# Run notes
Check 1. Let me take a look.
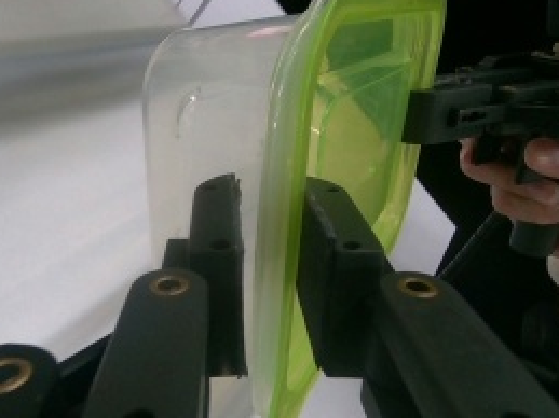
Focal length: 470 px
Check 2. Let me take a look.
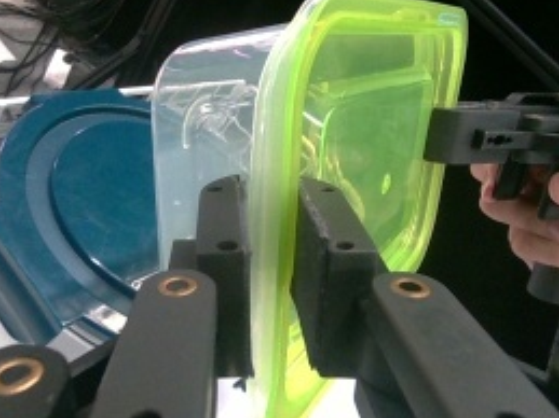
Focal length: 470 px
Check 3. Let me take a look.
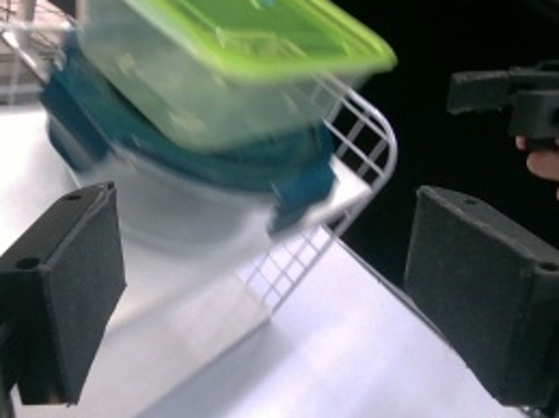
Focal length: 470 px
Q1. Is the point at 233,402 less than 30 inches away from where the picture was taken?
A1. yes

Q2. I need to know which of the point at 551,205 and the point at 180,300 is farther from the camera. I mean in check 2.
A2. the point at 551,205

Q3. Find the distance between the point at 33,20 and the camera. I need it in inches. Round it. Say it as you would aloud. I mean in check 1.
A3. ten inches

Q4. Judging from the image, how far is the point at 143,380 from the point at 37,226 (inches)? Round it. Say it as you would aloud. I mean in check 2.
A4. five inches

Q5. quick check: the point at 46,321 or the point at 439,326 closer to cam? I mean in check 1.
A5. the point at 439,326

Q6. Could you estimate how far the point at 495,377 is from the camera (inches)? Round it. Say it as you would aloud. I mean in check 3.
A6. three inches

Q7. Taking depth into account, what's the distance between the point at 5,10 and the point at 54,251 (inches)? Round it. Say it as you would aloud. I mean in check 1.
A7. six inches

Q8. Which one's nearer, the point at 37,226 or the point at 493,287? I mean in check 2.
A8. the point at 37,226

